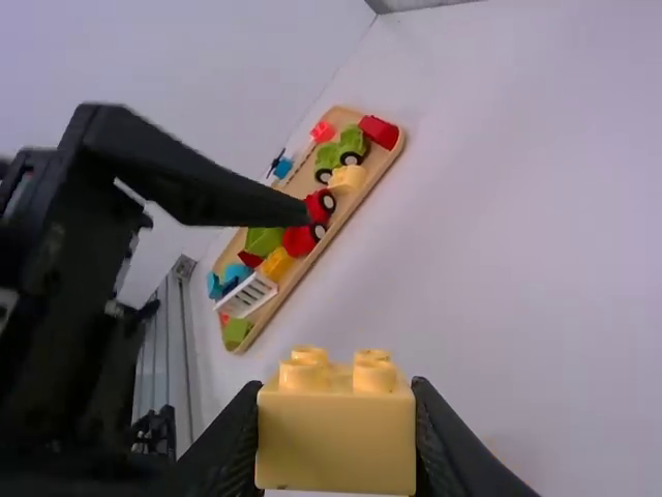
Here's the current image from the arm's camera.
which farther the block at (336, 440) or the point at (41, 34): the point at (41, 34)
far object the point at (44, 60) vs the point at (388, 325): the point at (44, 60)
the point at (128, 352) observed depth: 173 mm
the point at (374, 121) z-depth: 513 mm
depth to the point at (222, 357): 581 mm
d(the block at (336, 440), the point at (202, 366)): 588 mm
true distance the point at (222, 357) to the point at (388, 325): 304 mm
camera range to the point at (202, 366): 617 mm
